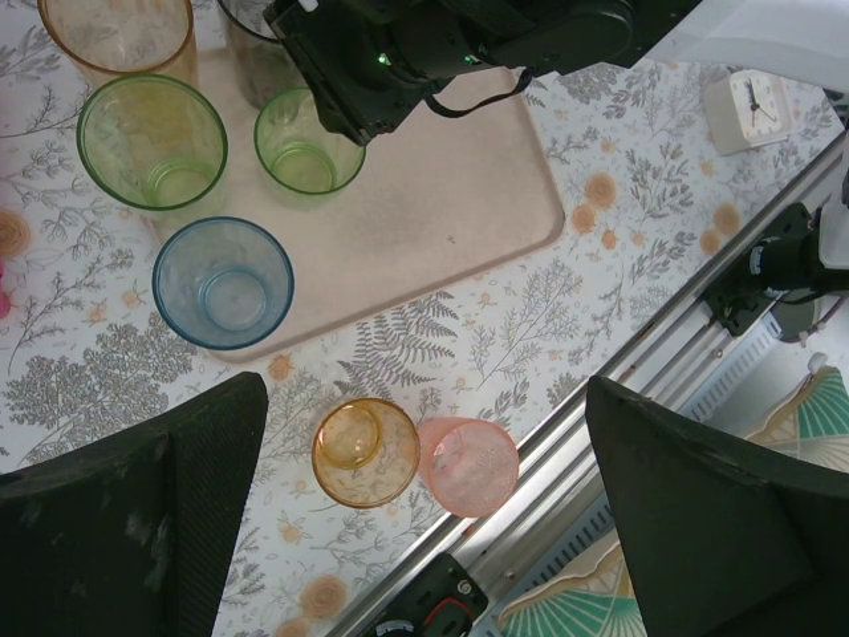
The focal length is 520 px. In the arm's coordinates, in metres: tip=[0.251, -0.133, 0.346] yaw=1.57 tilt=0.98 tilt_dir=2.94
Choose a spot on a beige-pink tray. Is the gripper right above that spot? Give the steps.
Beige-pink tray: pixel (438, 201)
Spot straight below the gripper: (322, 367)
Offset right in the picture ~ 0.110 m
Offset up in the picture ~ 0.164 m
Picture right, in the arm's axes = (cos(yaw), sin(yaw)) = (cos(1.57), sin(1.57)) = (0.001, 1.000)
Picture up, in the arm's axes = (-sin(yaw), cos(yaw)) = (-1.000, 0.001)
Move = offset right * picture right + offset up * picture up = 0.110 * (0.001, 1.000) + 0.164 * (-1.000, 0.001) = (-0.164, 0.110) m
New position = tip + move = (0.251, -0.133) + (-0.164, 0.110) = (0.087, -0.023) m
Length of the move = sqrt((-0.164)**2 + 0.110**2) = 0.197 m
Lined up (within 0.02 m)? 0.197 >= 0.02, so no
